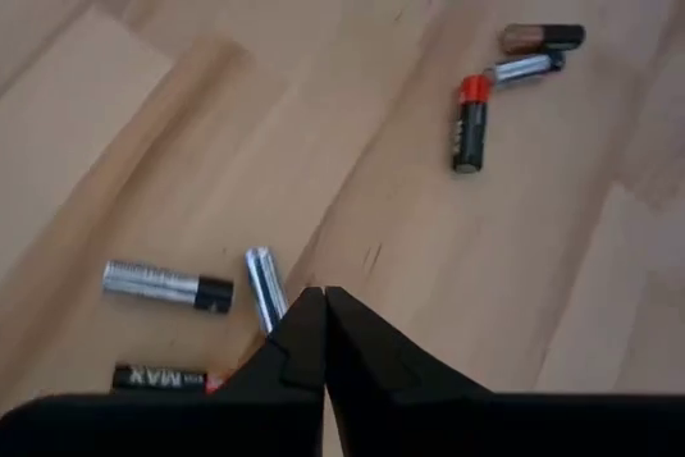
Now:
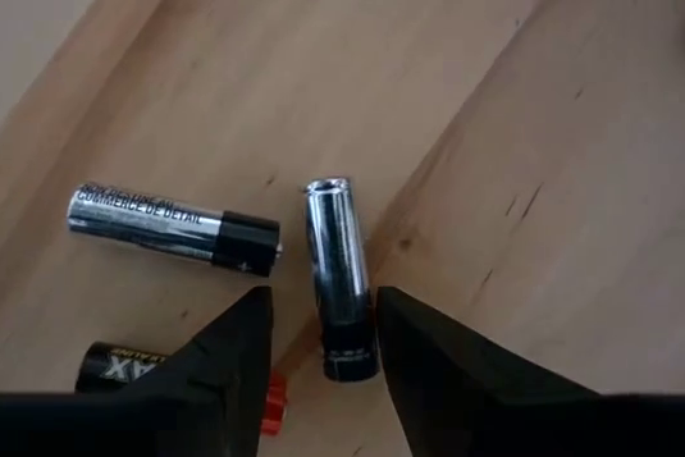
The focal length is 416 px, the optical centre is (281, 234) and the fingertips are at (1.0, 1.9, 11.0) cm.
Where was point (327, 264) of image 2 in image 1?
[263, 300]
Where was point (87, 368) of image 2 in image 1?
[119, 376]
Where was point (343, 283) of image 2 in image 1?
[273, 310]
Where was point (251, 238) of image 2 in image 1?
[217, 292]
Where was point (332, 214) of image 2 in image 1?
[261, 270]
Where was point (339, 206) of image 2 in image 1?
[266, 265]
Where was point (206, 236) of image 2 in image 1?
[191, 290]
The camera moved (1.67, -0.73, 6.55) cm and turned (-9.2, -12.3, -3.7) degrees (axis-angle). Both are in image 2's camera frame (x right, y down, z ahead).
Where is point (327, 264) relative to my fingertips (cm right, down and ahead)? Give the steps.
In image 1: (263, 300)
Lens distortion: small
With the camera's turn undone = (263, 300) rotated by (9.2, 12.3, 3.7) degrees = (351, 234)
Parallax in y = 234 − 264 = -30 px
Pixels from centre = 234 − 234 = 0 px
Depth = (focal length × move down − pixels from centre × move ahead) ÷ parallax = (416 × (-0.73) − 0 × 6.55) ÷ (-30) = (-303.68 − 0) ÷ (-30) = -303.68 ÷ (-30) = 10.1 cm
Right of the camera = (x − centre x) × depth ÷ focal length = (327 − 281) × 10.1 ÷ 416 = 1.1 cm
Down from the camera = (y − centre y) × depth ÷ focal length = (264 − 234) × 10.1 ÷ 416 = 0.7 cm
From the fingertips = (right, down, depth) − fingertips = (1.1, 0.7, 10.1) − (1.0, 1.9, 11.0) = (0.1, -1.2, -0.9) cm
Is that point where the fingertips would close? maybe
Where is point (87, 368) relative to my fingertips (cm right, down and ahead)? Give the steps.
In image 1: (119, 376)
Lens distortion: small
With the camera's turn undone = (119, 376) rotated by (9.2, 12.3, 3.7) degrees = (214, 292)
Parallax in x = 214 − 87 = 127 px
Pixels from centre = 214 − 281 = -67 px
Depth = (focal length × move right − pixels from centre × move ahead) ÷ parallax = (416 × 1.67 − (-67) × 6.55) ÷ 127 = (694.72 − (-438.85)) ÷ 127 = 1133.57 ÷ 127 = 8.9 cm
Right of the camera = (x − centre x) × depth ÷ focal length = (87 − 281) × 8.9 ÷ 416 = -4.2 cm
Down from the camera = (y − centre y) × depth ÷ focal length = (368 − 234) × 8.9 ÷ 416 = 2.9 cm
From the fingertips = (right, down, depth) − fingertips = (-4.2, 2.9, 8.9) − (1.0, 1.9, 11.0) = (-5.2, 1.0, -2.1) cm
Is that point where the fingertips would close? no
